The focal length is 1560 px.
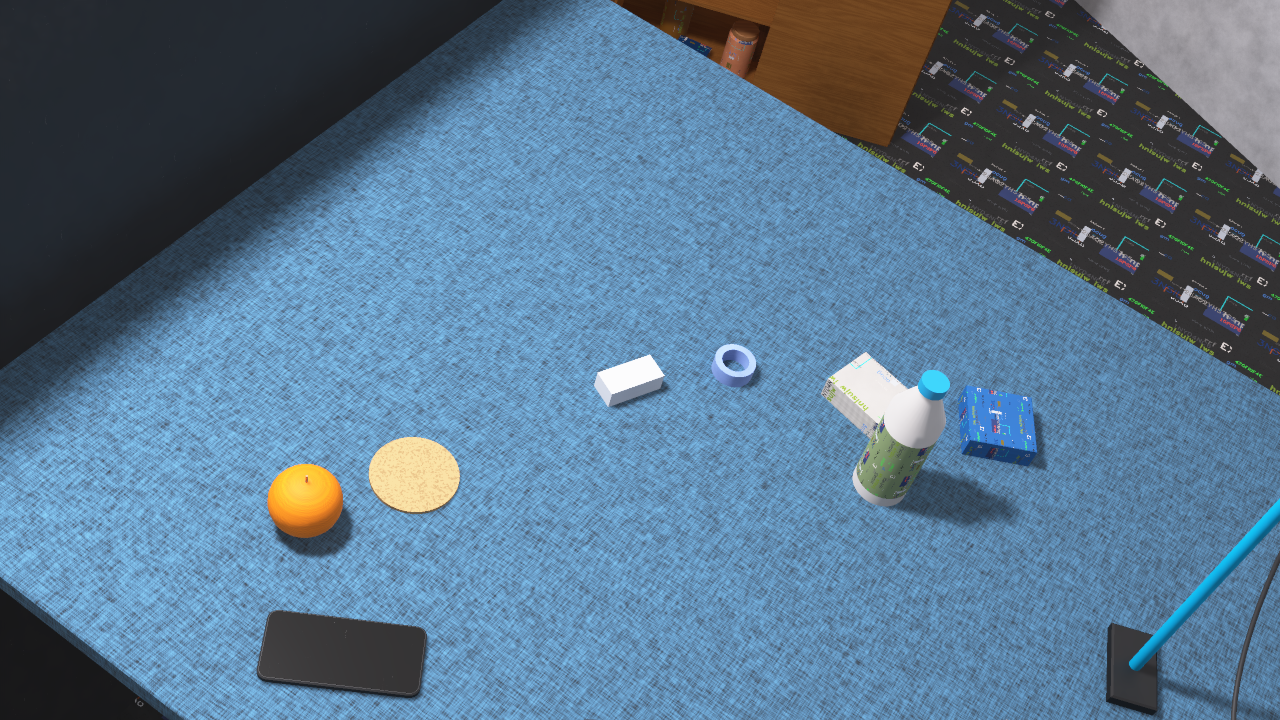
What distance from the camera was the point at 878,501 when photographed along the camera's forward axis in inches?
67.42

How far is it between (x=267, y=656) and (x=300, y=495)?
0.156 meters

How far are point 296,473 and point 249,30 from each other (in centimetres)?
48.5

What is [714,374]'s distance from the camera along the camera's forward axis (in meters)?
1.786

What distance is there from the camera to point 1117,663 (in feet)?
5.351

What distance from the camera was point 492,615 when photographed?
154.0cm

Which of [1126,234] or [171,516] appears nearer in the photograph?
[171,516]

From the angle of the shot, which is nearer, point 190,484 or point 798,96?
point 190,484

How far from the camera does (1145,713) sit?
5.297 feet

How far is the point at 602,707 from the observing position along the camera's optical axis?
4.925ft

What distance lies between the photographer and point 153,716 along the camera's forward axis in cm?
238.6

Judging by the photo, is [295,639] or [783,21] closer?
[295,639]

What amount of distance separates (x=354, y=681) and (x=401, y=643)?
2.34 inches

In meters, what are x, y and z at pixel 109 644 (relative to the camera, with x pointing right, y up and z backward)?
(-0.492, -0.264, -1.444)

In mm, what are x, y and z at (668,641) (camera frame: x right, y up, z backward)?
(29, -282, -1560)

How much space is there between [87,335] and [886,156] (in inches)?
88.31

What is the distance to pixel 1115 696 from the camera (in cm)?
160.6
